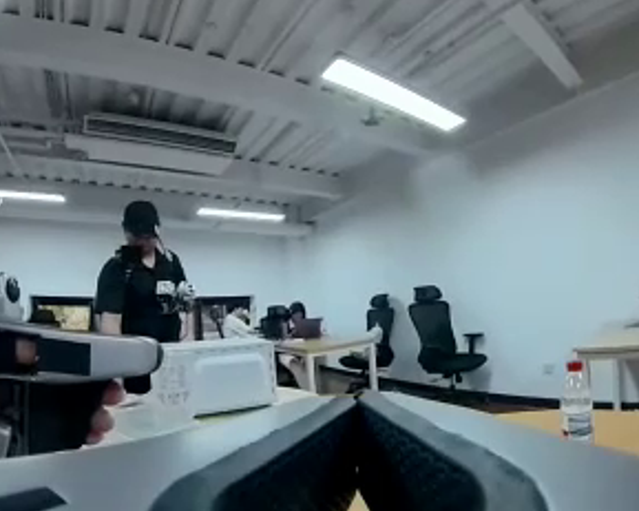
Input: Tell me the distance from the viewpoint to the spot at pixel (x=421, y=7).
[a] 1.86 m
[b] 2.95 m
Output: a
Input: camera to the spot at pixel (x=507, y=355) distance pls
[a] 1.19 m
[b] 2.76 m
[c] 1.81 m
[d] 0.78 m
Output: b
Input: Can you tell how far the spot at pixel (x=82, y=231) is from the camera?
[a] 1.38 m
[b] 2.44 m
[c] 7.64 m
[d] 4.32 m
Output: d
